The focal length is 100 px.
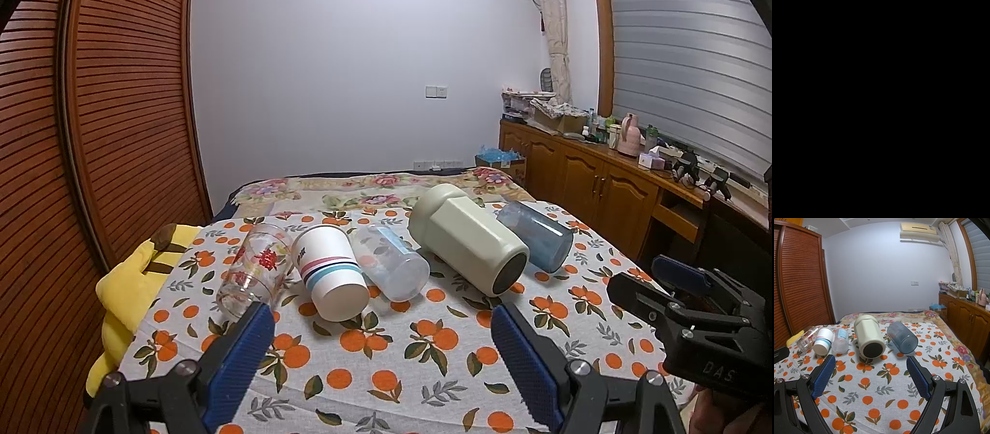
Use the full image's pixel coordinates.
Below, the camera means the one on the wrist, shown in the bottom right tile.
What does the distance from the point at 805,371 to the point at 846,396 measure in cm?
15.9

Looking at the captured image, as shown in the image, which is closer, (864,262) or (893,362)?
(893,362)

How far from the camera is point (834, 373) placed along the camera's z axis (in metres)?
0.22

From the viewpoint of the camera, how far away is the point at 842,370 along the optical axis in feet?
0.77

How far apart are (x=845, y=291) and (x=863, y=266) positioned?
70.7 cm

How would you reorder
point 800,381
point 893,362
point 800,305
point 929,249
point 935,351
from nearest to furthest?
1. point 800,381
2. point 893,362
3. point 935,351
4. point 800,305
5. point 929,249

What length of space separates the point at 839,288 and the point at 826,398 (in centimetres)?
241.7

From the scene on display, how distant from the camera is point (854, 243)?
5.533 feet

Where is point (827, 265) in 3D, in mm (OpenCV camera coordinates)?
(-1274, -1502, 1898)

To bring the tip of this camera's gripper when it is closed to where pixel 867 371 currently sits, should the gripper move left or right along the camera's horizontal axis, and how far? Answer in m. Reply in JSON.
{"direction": "left", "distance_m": 0.022}

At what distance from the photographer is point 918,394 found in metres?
0.17

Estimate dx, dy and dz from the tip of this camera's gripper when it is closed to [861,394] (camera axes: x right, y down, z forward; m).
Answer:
(-0.026, 0.102, 0.046)

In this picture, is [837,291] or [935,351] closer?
[935,351]

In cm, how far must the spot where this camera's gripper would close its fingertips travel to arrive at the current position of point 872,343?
12.2

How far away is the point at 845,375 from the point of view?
219 millimetres

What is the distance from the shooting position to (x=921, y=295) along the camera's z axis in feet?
6.90

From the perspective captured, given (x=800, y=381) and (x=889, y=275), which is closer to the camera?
(x=800, y=381)

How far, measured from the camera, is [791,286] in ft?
2.03

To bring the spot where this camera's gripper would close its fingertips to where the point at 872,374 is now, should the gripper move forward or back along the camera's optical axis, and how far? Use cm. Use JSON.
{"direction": "forward", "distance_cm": 9.7}

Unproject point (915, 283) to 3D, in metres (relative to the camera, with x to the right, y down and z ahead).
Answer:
(0.735, -0.903, 2.009)

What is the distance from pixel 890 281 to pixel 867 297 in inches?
24.28

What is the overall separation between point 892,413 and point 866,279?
2266 mm

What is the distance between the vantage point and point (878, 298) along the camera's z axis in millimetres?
2203

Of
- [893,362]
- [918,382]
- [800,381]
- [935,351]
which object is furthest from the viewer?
[935,351]

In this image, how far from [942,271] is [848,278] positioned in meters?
2.17

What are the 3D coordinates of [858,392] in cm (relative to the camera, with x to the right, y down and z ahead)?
(-4.6, 13.9, 17.8)

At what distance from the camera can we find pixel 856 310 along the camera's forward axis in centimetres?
234.9
